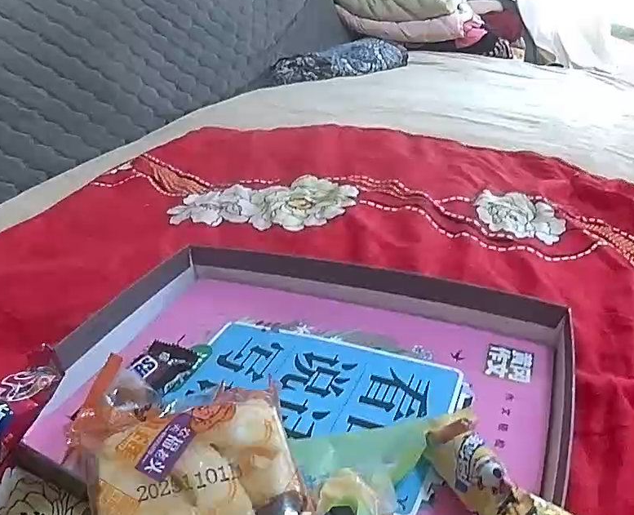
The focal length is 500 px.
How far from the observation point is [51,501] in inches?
8.26

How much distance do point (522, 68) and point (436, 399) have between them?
1.433 m

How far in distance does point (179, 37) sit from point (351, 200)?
0.805 meters

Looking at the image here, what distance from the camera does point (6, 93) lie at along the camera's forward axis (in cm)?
71.1

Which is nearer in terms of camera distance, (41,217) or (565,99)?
(41,217)

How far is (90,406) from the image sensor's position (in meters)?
0.231

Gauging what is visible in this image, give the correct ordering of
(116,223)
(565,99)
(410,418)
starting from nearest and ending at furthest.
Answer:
(410,418), (116,223), (565,99)

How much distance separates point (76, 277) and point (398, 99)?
76.1 cm

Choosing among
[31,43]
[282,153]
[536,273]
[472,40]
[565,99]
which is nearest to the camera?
[536,273]

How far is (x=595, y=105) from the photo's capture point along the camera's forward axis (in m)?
0.987

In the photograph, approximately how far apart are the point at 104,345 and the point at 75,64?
28.95 inches

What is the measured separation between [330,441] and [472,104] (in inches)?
34.16

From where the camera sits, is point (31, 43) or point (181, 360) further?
point (31, 43)

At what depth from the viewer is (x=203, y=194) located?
58.7 cm

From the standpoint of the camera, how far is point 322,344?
1.063 feet

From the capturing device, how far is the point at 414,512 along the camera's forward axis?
0.672 ft

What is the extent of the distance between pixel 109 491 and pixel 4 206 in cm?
74.1

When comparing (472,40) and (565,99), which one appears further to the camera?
(472,40)

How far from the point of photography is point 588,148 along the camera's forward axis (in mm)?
704

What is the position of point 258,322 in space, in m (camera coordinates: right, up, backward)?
(-0.042, -0.046, -0.353)

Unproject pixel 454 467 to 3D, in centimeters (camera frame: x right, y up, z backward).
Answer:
(6.3, -8.7, -20.0)

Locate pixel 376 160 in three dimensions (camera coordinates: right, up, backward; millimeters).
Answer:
(76, 122, -616)

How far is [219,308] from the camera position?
0.371 metres
